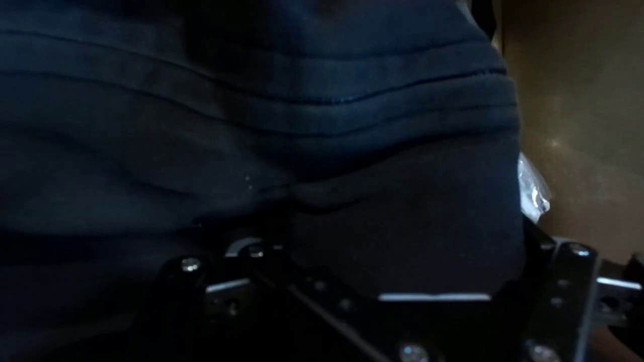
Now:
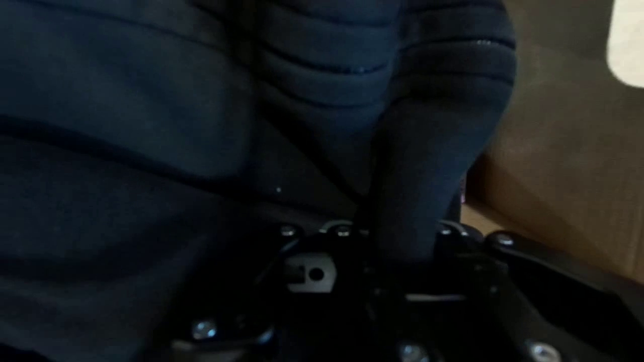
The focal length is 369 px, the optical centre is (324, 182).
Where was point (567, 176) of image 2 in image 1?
out of view
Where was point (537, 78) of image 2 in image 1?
[604, 196]
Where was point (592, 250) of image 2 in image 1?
out of view
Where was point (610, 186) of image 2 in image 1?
out of view
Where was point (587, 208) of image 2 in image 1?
out of view
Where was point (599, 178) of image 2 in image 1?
out of view
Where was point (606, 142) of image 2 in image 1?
out of view
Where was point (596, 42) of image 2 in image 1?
out of view
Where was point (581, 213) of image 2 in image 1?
out of view
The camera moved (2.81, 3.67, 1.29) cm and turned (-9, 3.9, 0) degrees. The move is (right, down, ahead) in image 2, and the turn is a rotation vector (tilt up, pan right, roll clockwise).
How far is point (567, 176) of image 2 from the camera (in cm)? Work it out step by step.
Same point in image 1: out of view, so can't triangulate
Depth by eye ≈ 21.7 cm
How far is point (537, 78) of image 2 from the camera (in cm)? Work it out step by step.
Same point in image 1: (604, 196)
Lens distortion: small
Corrected for the turn = (604, 196) rotated by (9, -3.9, 0) degrees = (568, 139)
Parallax in y = 139 − 78 = 61 px
Pixels from centre = 139 − 182 = -43 px
Depth = (focal length × move down − pixels from centre × move ahead) ÷ parallax = (369 × 3.67 − (-43) × 1.29) ÷ 61 = (1354.23 − (-55.47)) ÷ 61 = 1409.7 ÷ 61 = 23.1 cm
